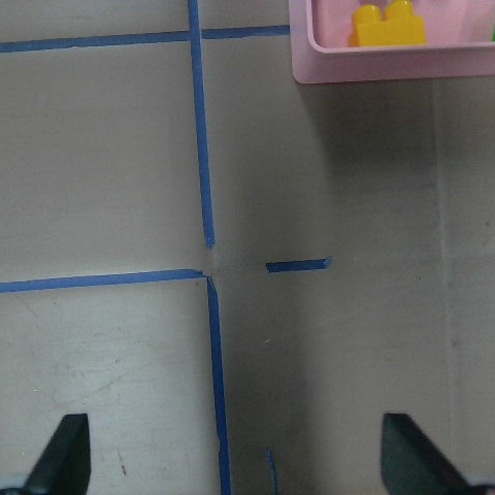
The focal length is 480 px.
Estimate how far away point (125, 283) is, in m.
0.485
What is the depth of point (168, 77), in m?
0.483
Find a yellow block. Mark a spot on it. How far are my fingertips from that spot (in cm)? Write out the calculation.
Where the fingertips would meet: pixel (238, 420), depth ≈ 16.0 cm
Yellow block: pixel (401, 28), depth ≈ 46.1 cm
Ahead = object depth − fingertip depth = 46.1 − 16.0 = 30.1 cm
Right of the fingertips ≈ 18.1 cm
Down from the fingertips ≈ -27.1 cm
Total distance = √(ahead² + right² + down²) = √(30.1² + 18.1² + (-27.1)²) = 44.4 cm
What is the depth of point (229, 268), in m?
0.486
